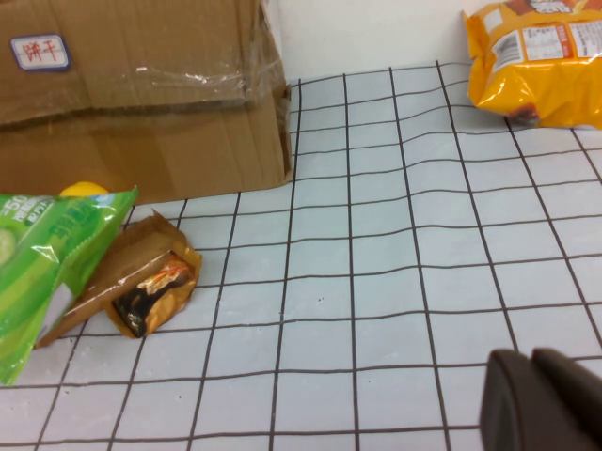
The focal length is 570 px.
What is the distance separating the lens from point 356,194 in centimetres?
47.9

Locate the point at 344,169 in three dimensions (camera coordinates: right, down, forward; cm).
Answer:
(4.1, -6.1, 50.9)

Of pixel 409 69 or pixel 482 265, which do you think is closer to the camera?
pixel 482 265

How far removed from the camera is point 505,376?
0.104 meters

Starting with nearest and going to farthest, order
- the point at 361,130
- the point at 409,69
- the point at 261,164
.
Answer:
the point at 261,164 → the point at 361,130 → the point at 409,69

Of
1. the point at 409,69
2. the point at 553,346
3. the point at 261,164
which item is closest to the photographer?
the point at 553,346

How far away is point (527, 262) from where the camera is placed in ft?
1.299

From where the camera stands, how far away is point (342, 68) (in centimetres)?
64.5

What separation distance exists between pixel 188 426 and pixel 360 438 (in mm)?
101

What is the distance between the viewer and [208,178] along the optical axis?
48.6 centimetres

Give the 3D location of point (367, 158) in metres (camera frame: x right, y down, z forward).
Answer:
(0.062, -0.072, 0.517)

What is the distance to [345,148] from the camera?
1.749 feet

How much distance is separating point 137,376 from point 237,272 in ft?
0.339

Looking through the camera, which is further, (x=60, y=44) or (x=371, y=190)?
(x=371, y=190)

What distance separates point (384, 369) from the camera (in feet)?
1.140

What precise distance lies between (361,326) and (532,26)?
0.300m

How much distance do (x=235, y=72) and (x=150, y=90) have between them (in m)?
0.065

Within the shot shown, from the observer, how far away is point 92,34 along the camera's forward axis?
0.386 m

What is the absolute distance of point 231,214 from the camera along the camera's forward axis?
1.577 ft

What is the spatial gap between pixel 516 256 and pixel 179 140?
0.881 feet

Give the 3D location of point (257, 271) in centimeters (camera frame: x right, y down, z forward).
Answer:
(-3.1, 2.5, 42.6)

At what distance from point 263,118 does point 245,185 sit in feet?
0.236

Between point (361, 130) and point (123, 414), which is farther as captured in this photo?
point (361, 130)
